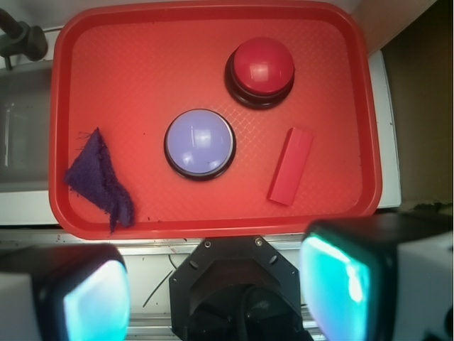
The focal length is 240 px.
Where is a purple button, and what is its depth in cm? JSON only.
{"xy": [199, 142], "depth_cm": 25.9}
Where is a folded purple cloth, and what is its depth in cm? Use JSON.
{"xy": [99, 181], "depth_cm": 26.3}
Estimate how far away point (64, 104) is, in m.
0.287
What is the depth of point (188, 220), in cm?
28.6
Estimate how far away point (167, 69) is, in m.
0.299
